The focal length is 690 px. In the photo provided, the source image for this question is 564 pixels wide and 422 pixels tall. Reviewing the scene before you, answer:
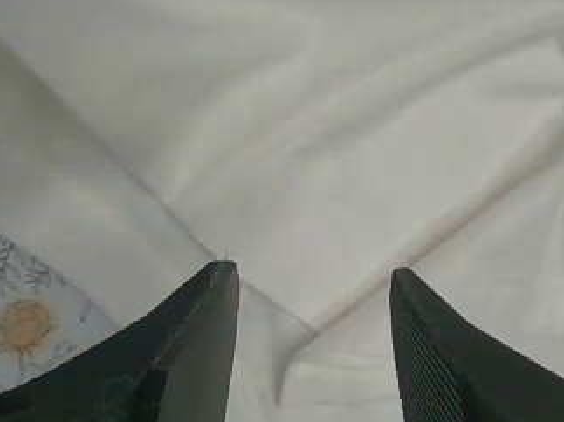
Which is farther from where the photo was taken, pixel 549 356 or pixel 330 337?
pixel 549 356

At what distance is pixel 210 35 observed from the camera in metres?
0.229

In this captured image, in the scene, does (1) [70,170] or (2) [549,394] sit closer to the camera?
(2) [549,394]

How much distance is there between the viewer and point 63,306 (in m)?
0.255

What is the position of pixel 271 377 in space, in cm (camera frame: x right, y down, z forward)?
(-0.4, 7.0, 28.8)

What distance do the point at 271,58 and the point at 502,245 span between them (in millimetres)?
130

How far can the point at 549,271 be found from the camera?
30.0cm

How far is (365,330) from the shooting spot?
0.289 meters

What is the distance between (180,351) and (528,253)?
0.232 m

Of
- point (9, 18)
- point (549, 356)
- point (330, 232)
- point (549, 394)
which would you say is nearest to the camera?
point (549, 394)

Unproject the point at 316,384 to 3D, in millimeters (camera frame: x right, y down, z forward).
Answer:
(15, 74, 295)

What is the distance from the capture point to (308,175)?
0.256m

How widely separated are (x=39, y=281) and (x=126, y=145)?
59 mm

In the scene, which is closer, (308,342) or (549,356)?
(308,342)

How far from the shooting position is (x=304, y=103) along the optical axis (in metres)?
0.245

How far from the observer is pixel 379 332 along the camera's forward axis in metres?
0.291

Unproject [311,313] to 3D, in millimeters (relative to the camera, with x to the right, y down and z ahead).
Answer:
(12, 42, 280)

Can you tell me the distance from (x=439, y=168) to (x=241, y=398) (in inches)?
4.91

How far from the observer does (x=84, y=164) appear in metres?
0.236

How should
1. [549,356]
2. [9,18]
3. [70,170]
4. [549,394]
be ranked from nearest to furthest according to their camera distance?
[549,394] < [9,18] < [70,170] < [549,356]

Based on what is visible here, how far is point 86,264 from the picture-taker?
0.250 m

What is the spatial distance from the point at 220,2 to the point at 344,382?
0.167 metres

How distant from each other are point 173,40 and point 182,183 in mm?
51
